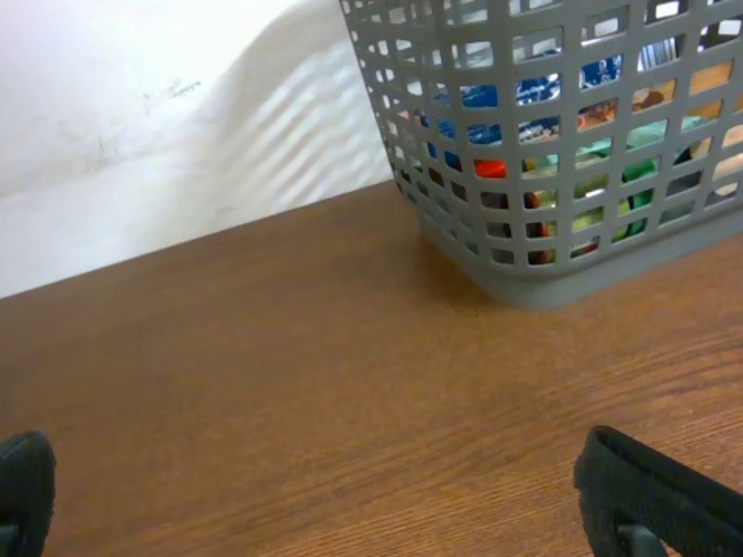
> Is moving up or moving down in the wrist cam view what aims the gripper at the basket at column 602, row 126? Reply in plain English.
Move up in the image.
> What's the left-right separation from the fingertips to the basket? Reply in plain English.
About 14.9 centimetres right, I think.
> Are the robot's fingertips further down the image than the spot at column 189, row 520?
No.
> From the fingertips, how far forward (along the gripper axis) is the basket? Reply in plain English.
About 21.4 centimetres, forward only.
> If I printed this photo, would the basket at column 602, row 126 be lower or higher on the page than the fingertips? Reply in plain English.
The basket at column 602, row 126 is higher in the photo.
